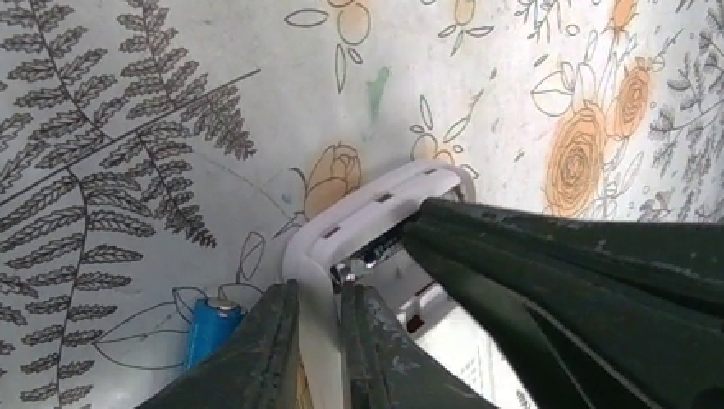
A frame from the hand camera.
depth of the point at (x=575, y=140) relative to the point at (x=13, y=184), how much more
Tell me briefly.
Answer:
132 millimetres farther.
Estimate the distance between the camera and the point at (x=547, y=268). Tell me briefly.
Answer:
Roughly 126 millimetres from the viewpoint.
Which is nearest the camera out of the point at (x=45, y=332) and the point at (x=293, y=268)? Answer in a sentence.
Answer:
The point at (x=45, y=332) is closer.
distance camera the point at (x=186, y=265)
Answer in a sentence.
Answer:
The point at (x=186, y=265) sits about 133 millimetres away.
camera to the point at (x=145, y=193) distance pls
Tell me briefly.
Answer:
About 123 millimetres from the camera.
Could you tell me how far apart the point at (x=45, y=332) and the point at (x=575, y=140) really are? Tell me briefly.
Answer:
About 179 millimetres.
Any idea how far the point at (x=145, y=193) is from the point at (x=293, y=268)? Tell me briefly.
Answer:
Roughly 39 millimetres in a straight line.
